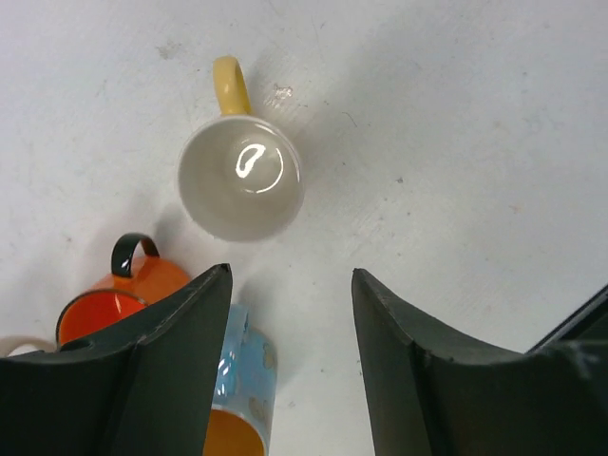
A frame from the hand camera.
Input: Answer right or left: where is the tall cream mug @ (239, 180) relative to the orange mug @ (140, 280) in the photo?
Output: Right
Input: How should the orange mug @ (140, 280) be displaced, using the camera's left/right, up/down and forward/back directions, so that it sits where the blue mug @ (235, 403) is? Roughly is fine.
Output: Right: 77 mm / down: 84 mm / back: 22 mm
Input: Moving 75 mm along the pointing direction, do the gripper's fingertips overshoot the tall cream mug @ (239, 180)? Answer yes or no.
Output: No
